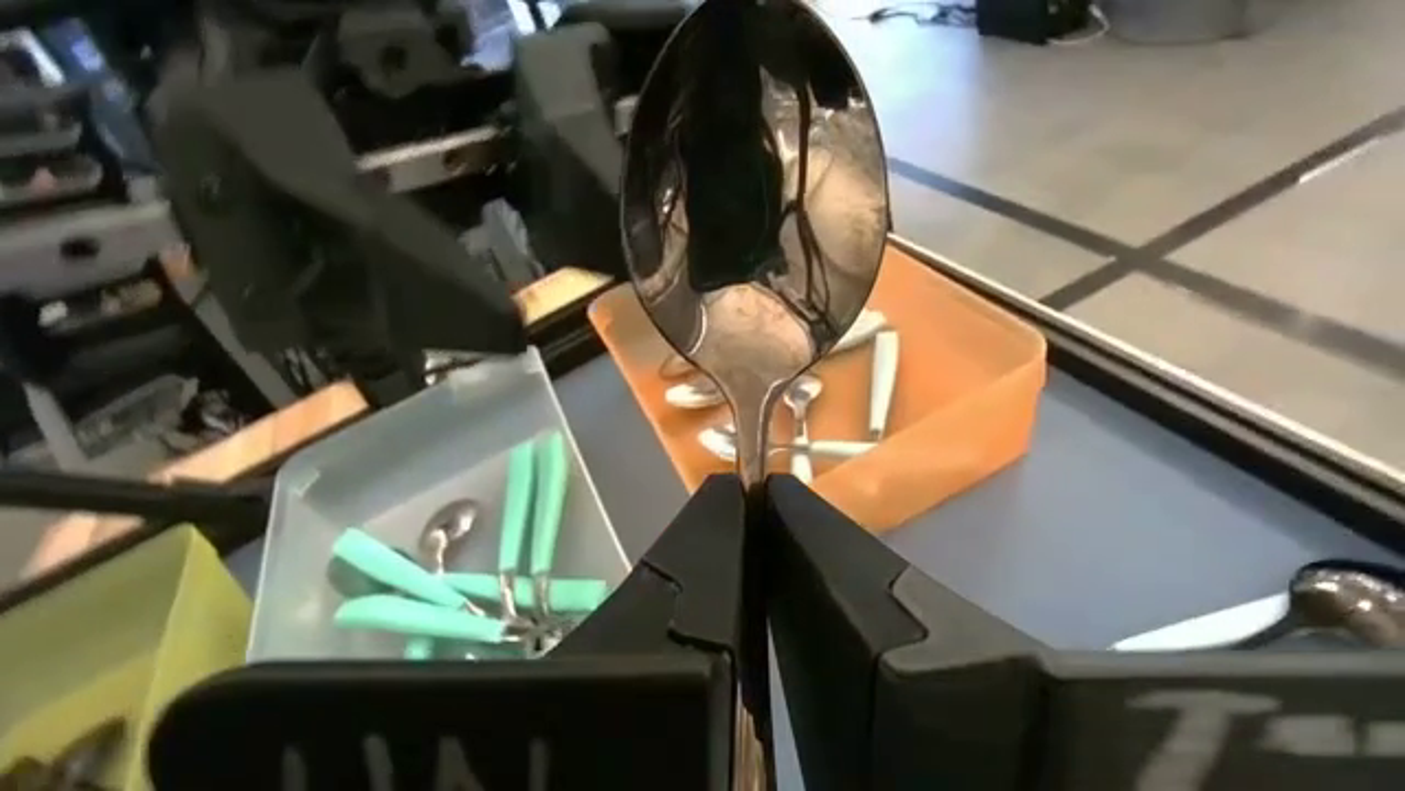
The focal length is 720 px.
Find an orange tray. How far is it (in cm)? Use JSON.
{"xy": [958, 414], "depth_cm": 32.9}
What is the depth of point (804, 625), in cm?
8.1
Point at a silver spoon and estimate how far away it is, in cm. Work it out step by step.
Position in the image: (754, 185)
Opposite edges: (626, 261), (881, 261)
Size in the image = 881 − 626 = 255 px
Physical size ≈ 3.7 cm
Depth = focal length × physical size / size in the image = 720 × 3.7 / 255 = 10.4 cm
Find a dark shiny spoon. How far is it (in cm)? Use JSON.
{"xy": [1344, 592], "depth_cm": 27.0}
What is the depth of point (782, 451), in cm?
42.3
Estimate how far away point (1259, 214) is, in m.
1.82
